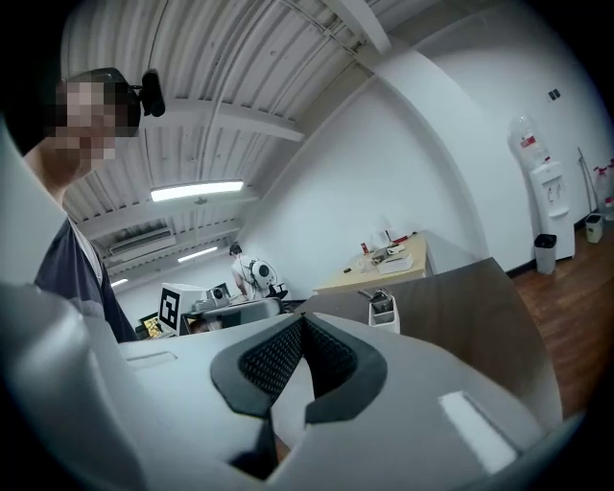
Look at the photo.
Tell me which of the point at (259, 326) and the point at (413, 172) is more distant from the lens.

the point at (413, 172)

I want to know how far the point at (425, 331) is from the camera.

32 cm

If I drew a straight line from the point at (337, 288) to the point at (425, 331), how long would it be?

87 cm

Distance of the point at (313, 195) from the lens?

230 cm

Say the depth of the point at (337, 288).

118 cm

